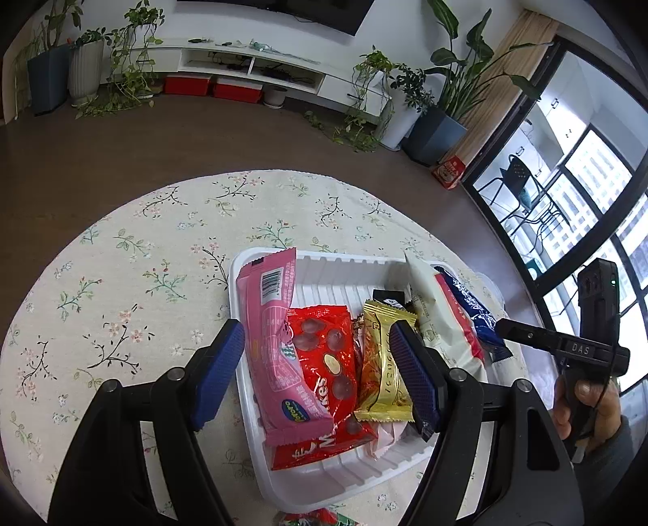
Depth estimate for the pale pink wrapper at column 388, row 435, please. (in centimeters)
15.1 cm or so.
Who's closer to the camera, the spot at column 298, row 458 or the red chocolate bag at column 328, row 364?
The spot at column 298, row 458 is closer.
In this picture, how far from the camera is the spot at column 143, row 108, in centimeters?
About 108.6 cm from the camera.
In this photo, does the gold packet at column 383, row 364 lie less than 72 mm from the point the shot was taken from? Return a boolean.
False
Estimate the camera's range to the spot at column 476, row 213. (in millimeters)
Depth: 2018 mm.
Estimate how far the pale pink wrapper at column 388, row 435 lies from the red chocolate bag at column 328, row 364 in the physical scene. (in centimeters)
Roughly 8.0 cm.
